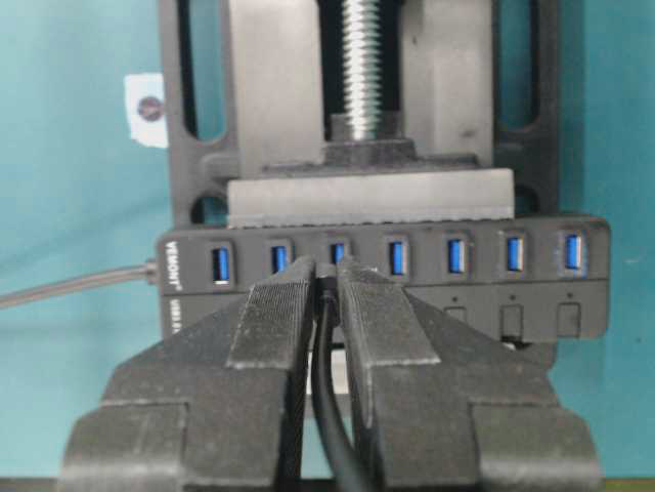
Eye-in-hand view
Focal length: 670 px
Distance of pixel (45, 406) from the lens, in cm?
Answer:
around 30.3 cm
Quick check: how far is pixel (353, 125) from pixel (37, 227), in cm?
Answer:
around 14.8 cm
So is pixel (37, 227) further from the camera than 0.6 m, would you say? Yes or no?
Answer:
no
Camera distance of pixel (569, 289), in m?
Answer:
around 0.237 m
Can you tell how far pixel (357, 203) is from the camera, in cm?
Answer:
around 23.4 cm
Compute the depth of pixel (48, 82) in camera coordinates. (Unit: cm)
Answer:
around 28.0 cm
